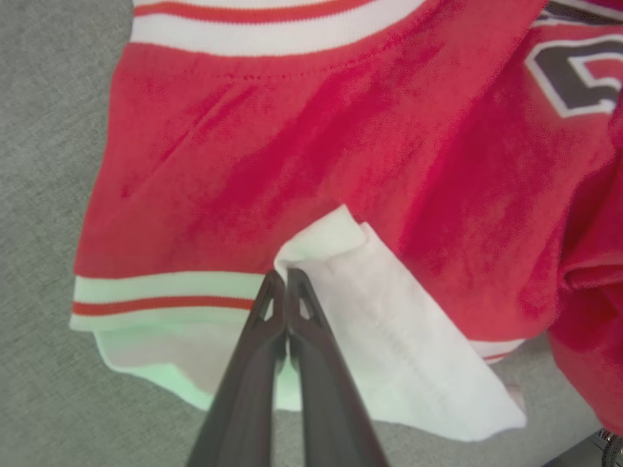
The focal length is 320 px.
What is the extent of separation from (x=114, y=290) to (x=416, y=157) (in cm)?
11.6

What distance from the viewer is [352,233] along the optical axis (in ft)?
0.358

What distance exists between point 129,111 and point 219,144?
0.033 m

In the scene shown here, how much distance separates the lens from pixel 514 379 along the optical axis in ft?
0.525

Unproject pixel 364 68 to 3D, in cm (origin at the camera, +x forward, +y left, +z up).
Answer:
(11.3, -1.9, 5.9)

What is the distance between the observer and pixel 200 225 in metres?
0.110

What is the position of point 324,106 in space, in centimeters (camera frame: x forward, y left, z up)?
(11.3, -0.4, 4.6)

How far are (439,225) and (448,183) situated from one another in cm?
1.6

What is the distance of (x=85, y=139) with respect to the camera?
0.341ft

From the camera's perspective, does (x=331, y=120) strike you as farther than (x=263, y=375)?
Yes

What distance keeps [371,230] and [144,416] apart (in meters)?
0.118

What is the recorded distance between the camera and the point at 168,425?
0.422 feet

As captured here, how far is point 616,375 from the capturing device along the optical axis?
0.355 feet

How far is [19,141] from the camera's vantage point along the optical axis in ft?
0.326

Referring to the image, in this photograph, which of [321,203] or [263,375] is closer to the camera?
[263,375]

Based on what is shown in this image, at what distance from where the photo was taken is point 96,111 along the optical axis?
4.08 inches

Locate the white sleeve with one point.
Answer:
[376,325]
